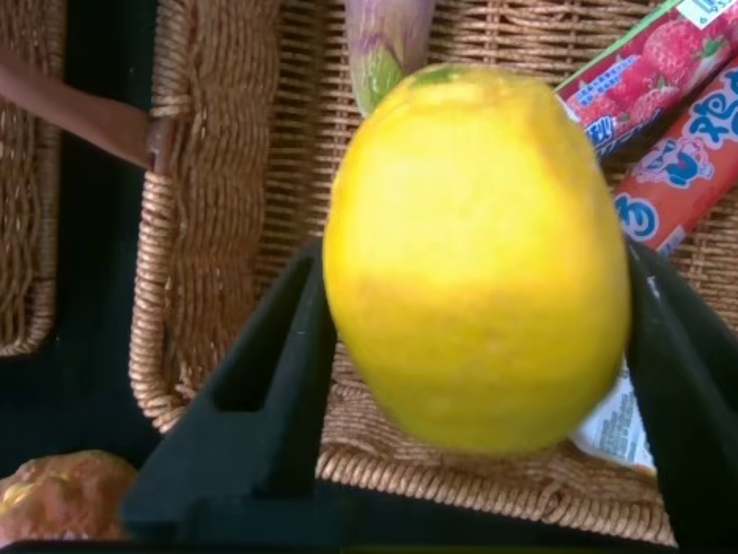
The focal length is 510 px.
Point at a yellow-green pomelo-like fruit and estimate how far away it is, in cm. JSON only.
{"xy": [474, 257], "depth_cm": 8.8}
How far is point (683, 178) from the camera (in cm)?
16.7
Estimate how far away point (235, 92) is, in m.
0.18
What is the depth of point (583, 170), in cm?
9.4
